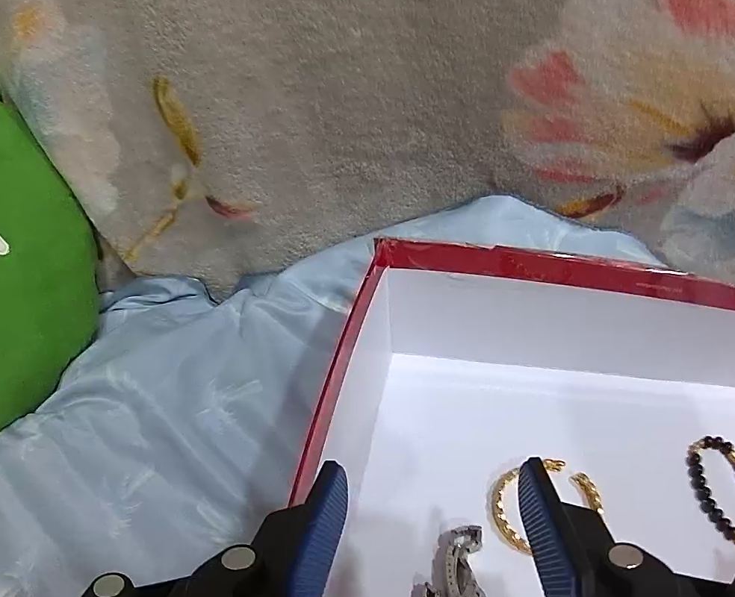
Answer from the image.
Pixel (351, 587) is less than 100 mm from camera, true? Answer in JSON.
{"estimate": false}

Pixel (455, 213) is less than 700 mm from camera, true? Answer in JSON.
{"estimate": true}

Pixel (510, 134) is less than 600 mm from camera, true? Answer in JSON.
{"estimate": true}

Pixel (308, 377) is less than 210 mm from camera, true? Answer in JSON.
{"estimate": false}

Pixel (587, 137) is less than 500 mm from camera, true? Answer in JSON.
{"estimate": true}

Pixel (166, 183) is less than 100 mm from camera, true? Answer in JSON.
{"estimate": false}

